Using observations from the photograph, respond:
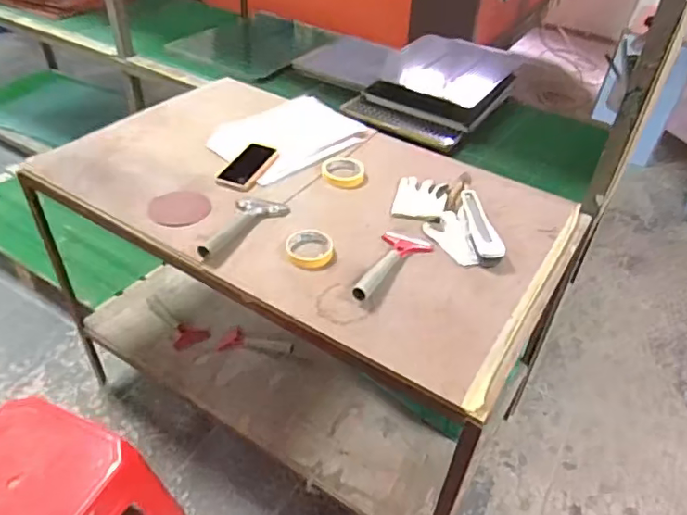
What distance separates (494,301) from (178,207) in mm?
653

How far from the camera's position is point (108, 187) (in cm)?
116.5

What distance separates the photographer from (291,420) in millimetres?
1396

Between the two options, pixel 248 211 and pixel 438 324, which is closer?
pixel 438 324

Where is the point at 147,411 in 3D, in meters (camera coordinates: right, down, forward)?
(-0.581, 0.460, 1.643)

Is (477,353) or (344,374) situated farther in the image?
(344,374)

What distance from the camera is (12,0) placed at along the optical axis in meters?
2.310

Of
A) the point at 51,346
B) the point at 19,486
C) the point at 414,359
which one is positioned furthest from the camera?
the point at 51,346

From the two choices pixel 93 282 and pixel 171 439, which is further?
pixel 93 282

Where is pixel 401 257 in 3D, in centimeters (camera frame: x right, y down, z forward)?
(11.0, 0.1, 100.3)

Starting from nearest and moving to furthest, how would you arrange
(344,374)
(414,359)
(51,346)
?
(414,359), (344,374), (51,346)

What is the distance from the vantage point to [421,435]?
1.361 meters

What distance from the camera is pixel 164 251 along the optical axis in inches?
41.24

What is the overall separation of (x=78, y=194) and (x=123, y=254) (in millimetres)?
995

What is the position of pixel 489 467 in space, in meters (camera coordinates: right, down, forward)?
(0.420, 0.601, 1.527)

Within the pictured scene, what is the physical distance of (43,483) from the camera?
0.983 m

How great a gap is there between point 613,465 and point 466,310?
1.043 meters

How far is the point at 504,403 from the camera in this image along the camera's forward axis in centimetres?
144.3

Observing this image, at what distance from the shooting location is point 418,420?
4.611 feet

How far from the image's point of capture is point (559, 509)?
56.76 inches

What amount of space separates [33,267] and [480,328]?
1804mm

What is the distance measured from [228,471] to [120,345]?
453 mm

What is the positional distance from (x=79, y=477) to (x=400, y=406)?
0.759 m
